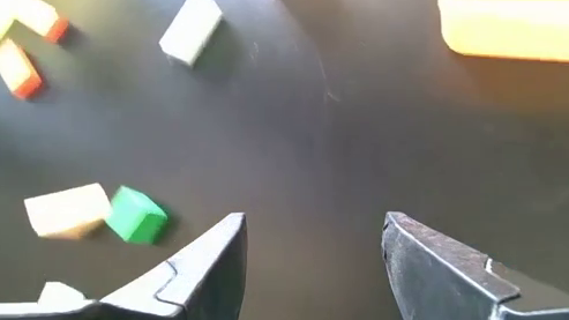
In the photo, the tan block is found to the left of the gripper.
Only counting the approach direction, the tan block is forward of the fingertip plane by 0.201 m.
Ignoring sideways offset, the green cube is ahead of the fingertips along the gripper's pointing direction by 0.168 m.
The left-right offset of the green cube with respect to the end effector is 0.129 m left.
